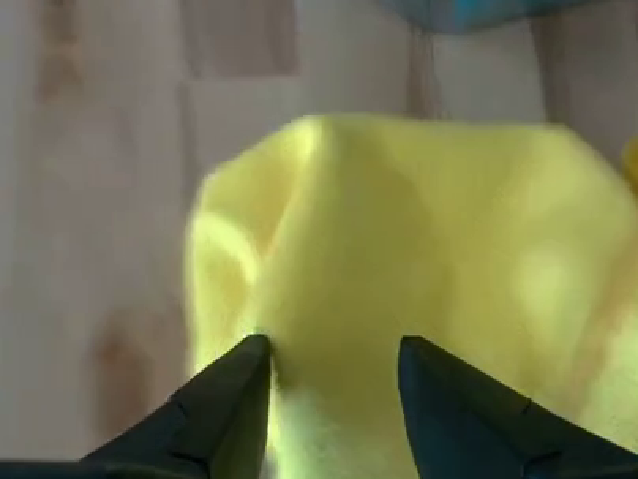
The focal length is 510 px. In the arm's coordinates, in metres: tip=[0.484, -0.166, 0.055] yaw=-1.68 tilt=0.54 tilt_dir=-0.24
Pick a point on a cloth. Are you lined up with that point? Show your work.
Cloth: at (329, 285)
Spot straight below the gripper: (337, 362)
Offset right in the picture ≈ -0.002 m
Offset up in the picture ≈ 0.018 m
Picture right, in the arm's axes = (cos(yaw), sin(yaw)) = (cos(-1.68), sin(-1.68)) = (-0.109, -0.994)
Picture up, in the arm's axes = (-sin(yaw), cos(yaw)) = (0.994, -0.109)
Move = offset right × picture right + offset up × picture up = -0.002 × (-0.109, -0.994) + 0.018 × (0.994, -0.109) = (0.018, 0.000) m
Target = tip + move = (0.484, -0.166) + (0.018, 0.000) = (0.502, -0.166) m
Distance to move = √(0.018² + 0.000²) = 0.018 m
Lined up (within 0.02 m)? 0.018 < 0.02, so yes
